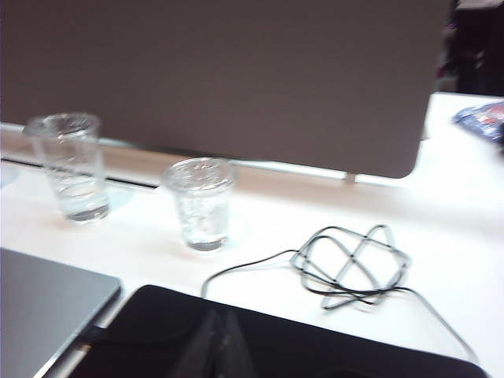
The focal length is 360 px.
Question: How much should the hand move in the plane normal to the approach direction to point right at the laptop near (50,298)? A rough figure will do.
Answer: Left: 21 centimeters / down: 22 centimeters.

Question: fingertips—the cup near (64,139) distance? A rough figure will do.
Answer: Around 45 centimeters.

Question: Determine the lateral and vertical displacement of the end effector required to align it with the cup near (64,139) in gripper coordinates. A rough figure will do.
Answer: Left: 24 centimeters / down: 11 centimeters.

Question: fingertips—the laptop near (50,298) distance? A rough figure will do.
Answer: Around 36 centimeters.

